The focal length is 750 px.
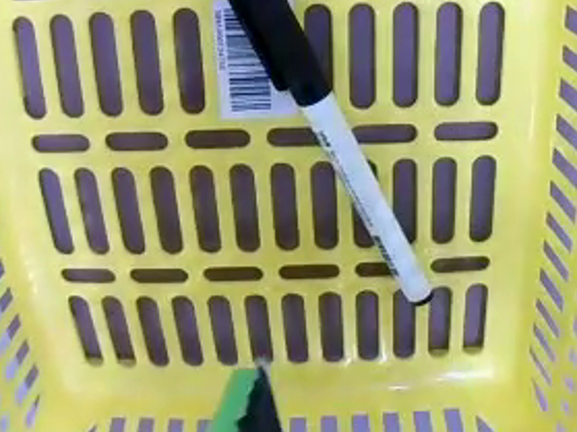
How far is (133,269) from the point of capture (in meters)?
0.278

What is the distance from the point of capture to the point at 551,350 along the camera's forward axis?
0.822 ft

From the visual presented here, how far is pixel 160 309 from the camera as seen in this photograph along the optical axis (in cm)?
28.3

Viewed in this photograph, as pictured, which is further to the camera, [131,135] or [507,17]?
[131,135]

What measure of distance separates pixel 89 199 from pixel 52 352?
0.237ft

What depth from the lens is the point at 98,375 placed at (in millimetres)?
300

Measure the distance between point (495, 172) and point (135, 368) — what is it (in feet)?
0.531

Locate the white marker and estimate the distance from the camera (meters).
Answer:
(323, 125), 0.228 meters

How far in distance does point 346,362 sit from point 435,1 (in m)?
0.147

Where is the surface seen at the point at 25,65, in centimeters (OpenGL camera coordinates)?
(-8.9, 4.8, -23.9)

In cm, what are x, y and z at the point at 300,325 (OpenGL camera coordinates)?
(0.4, -4.2, -28.8)

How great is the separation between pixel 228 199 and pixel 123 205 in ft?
0.127

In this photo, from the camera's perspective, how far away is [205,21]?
0.745 ft

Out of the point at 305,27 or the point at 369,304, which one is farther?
the point at 369,304

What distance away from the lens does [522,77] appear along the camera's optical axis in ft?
0.762

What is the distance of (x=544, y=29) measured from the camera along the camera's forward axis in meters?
0.222

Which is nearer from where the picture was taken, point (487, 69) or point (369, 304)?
point (487, 69)

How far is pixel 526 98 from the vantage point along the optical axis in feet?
0.773
